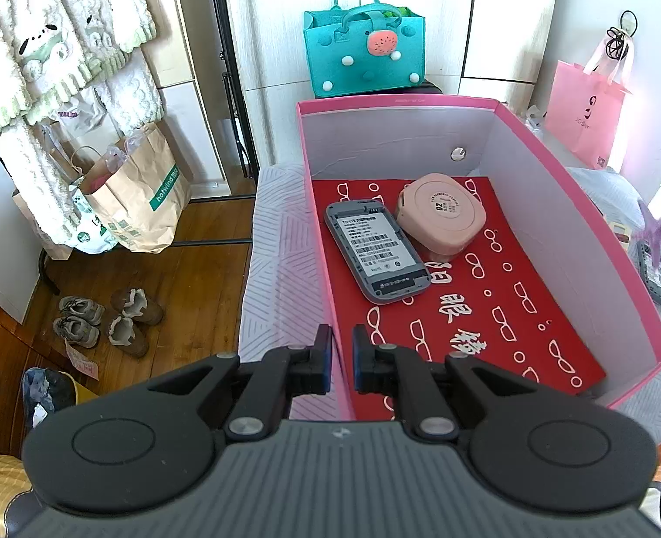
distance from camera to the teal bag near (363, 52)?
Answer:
It's 0.641 meters away.
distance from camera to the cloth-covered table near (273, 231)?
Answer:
It's 0.314 meters away.
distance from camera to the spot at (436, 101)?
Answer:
It's 0.265 meters away.
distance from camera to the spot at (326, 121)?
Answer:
It's 0.269 meters away.
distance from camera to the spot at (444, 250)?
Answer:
It's 0.256 meters away.
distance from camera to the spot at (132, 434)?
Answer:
It's 0.052 meters away.
